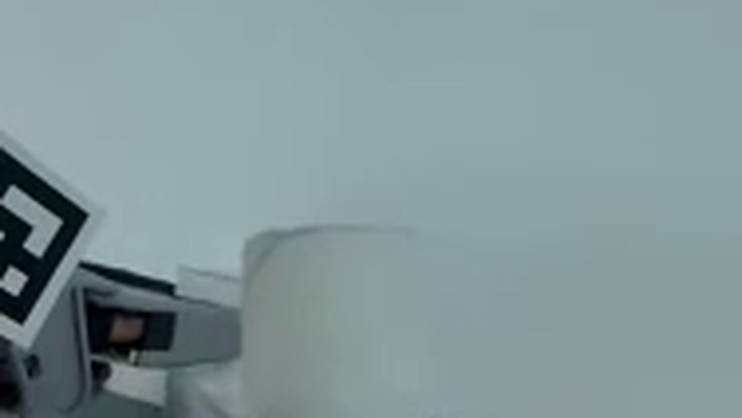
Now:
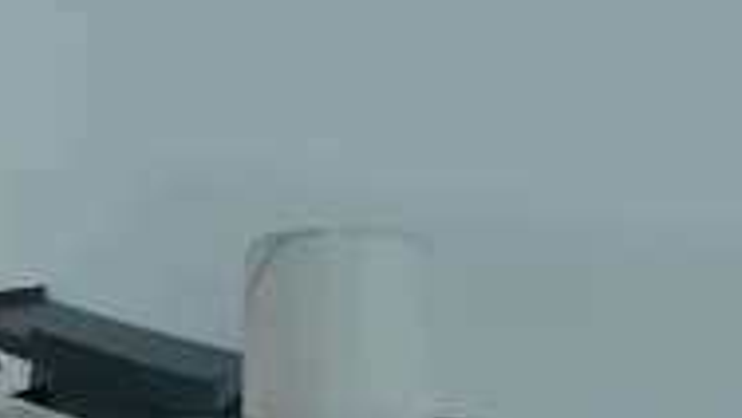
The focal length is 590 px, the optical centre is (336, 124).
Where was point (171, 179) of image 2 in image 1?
[226, 259]
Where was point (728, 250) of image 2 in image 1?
out of view
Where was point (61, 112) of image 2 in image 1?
[114, 197]
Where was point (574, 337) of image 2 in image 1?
[656, 401]
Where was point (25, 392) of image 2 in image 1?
out of view
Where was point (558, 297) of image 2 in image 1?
[636, 360]
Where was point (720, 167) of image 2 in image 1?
out of view
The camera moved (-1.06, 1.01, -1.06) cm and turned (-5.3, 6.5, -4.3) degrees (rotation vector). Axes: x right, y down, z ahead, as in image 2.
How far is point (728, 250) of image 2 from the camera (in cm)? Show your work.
Same point in image 1: out of view, so can't triangulate
Depth ≈ 32.8 cm
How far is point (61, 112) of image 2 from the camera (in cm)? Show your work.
Same point in image 1: (114, 197)
Lens distortion: too large to triangulate
Depth ≈ 41.3 cm
